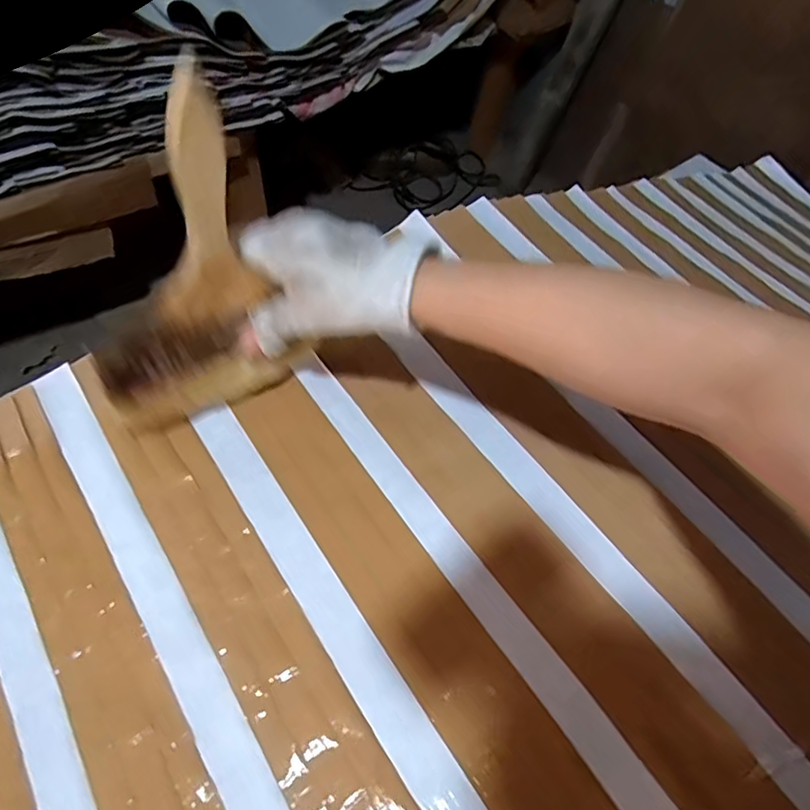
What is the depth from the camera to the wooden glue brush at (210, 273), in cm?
32.9
